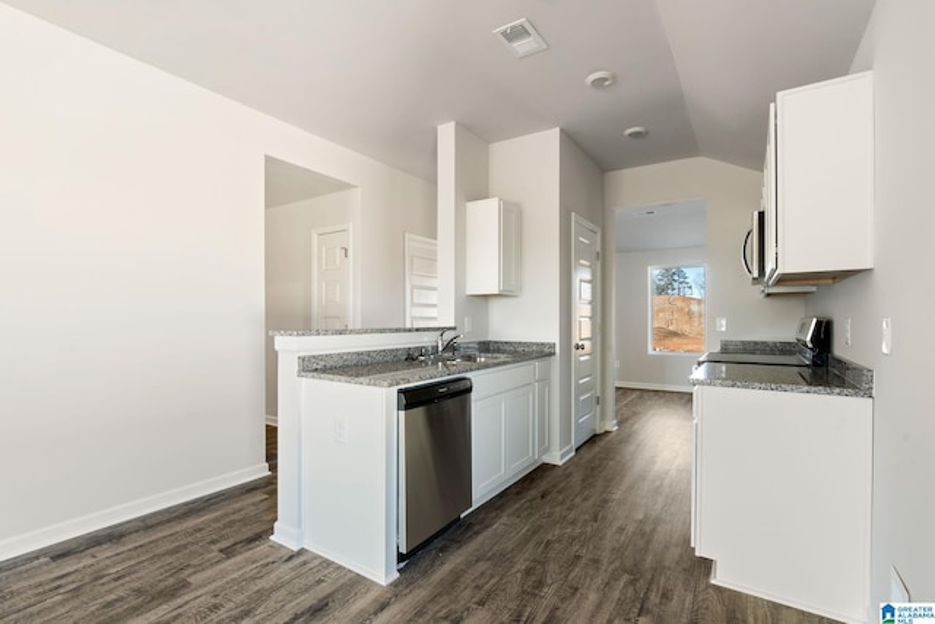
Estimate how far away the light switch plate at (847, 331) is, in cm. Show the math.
Endpoints: (847, 318), (847, 345)
Actual size ≈ 13.3 cm
Size in the image = 345 - 318 = 27 px
Focal length ≈ 450 px
Depth = focal length · actual size / size in the image = 450 · 13.3 / 27 = 221.7 cm
